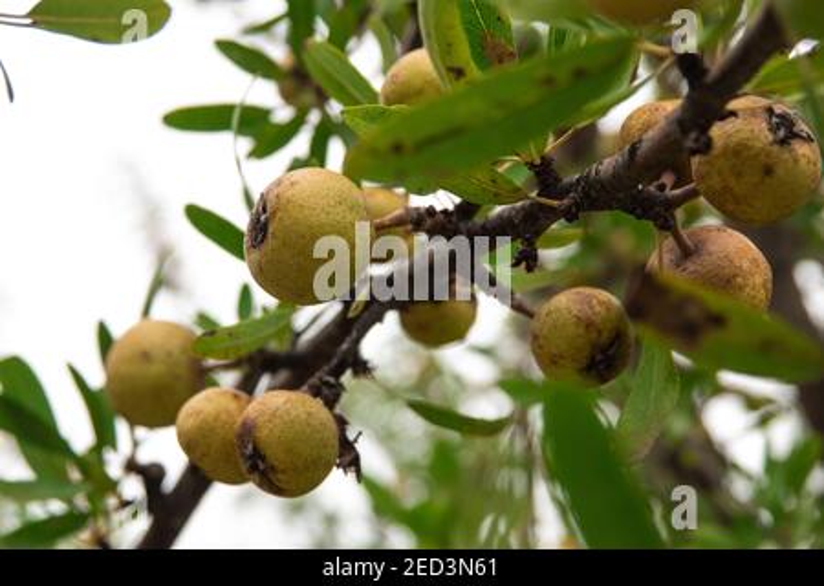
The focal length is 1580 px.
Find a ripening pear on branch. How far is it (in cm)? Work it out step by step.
Pixel: (301, 231)
Opposite edges: (266, 290), (336, 173)
Size in pixels = √((336 − 266)² + (290 − 173)²) = 136 px
Physical size ≈ 3.0 cm
Depth = focal length × physical size / size in pixels = 1580 × 3.0 / 136 = 34.9 cm
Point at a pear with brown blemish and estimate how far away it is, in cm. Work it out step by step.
Pixel: (288, 442)
Opposite edges: (275, 390), (299, 495)
Size in pixels = √((299 − 275)² + (495 − 390)²) = 108 px
Physical size ≈ 2.5 cm
Depth = focal length × physical size / size in pixels = 1580 × 2.5 / 108 = 36.6 cm
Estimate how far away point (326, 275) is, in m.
0.346
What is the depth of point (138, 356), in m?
0.460
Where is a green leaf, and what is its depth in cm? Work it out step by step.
Pixel: (489, 116)
Opposite edges: (346, 171), (628, 54)
Size in pixels = √((628 − 346)² + (171 − 54)²) = 305 px
Physical size ≈ 5.6 cm
Depth = focal length × physical size / size in pixels = 1580 × 5.6 / 305 = 29.0 cm
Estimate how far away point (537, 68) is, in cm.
28.7
